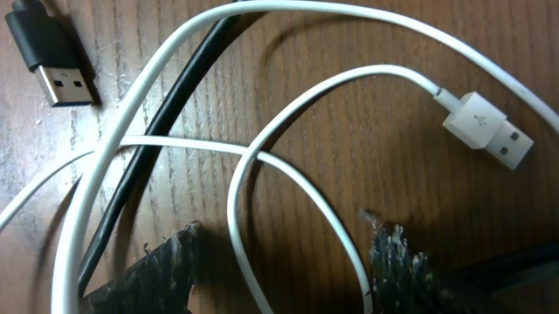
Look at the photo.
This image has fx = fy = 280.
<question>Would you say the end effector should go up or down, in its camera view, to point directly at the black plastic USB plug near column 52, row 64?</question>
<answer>up</answer>
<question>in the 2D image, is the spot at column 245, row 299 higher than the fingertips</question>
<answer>no</answer>
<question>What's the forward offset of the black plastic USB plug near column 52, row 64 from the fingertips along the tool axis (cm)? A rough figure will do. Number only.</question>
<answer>2</answer>
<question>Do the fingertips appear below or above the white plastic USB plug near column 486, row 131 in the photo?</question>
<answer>below</answer>
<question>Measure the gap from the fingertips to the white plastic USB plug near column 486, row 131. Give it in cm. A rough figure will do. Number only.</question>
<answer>8</answer>
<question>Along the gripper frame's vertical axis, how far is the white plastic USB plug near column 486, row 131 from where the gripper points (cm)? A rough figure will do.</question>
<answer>up 4</answer>
